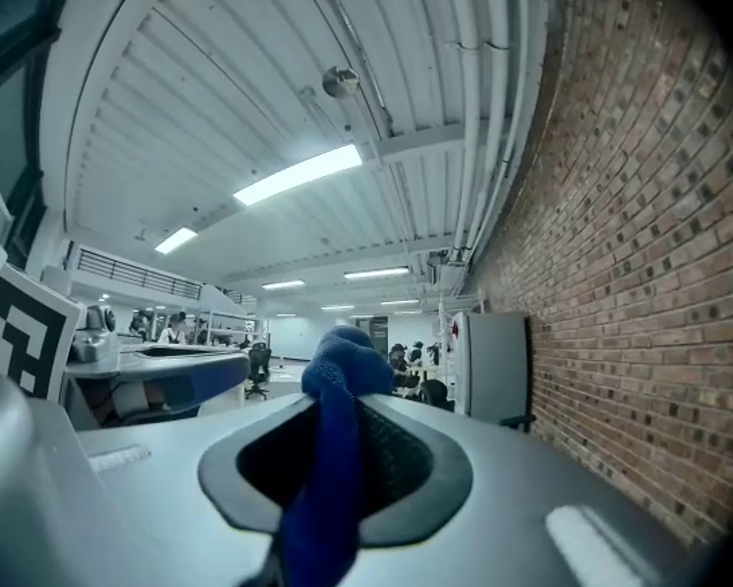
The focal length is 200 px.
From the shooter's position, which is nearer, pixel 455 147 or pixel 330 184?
pixel 455 147

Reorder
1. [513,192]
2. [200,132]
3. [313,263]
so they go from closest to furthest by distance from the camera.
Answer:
[200,132], [513,192], [313,263]

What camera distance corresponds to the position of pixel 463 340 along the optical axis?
1593 millimetres

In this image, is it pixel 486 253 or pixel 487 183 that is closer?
pixel 487 183

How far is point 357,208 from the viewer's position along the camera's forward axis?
7.740 ft

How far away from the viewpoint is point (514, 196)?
4.742ft

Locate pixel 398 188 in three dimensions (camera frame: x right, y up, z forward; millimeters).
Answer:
(355, 1125, 2031)

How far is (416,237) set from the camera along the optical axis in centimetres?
309.7

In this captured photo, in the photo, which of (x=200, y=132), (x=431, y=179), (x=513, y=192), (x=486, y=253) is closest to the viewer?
(x=200, y=132)

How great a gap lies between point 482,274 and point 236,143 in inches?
133.85

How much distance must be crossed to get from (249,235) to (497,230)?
3.371 metres

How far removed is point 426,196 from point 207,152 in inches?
89.49

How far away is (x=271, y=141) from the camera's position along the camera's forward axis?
1315 mm

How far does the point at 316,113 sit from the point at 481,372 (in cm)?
238.3

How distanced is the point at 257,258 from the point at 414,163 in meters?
3.284

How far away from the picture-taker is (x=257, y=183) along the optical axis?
52.20 inches

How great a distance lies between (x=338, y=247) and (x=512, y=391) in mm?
3063

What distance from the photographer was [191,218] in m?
2.055

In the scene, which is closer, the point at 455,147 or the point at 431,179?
the point at 455,147

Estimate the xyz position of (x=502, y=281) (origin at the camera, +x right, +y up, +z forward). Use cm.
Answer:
(153.7, 13.6, 207.1)

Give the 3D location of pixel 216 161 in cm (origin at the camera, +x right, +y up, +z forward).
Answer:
(-134.8, 123.4, 136.1)

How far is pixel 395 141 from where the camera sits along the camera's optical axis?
4.523 ft

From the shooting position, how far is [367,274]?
3.585m
